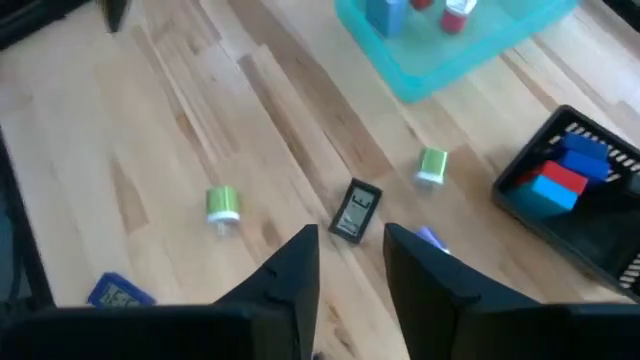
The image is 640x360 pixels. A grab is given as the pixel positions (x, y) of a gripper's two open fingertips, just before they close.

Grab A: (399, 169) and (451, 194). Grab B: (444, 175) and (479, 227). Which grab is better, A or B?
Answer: A

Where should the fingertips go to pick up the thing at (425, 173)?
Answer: [[407, 164], [450, 177]]

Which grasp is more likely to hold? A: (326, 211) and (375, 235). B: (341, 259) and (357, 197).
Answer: A

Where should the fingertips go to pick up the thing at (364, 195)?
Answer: [[333, 201], [380, 223]]

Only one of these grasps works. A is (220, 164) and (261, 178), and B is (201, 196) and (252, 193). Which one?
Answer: B

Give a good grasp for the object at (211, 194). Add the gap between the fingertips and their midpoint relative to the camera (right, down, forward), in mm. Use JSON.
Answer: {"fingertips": [[203, 187], [250, 231]], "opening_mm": 77, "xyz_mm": [-111, 32, 360]}

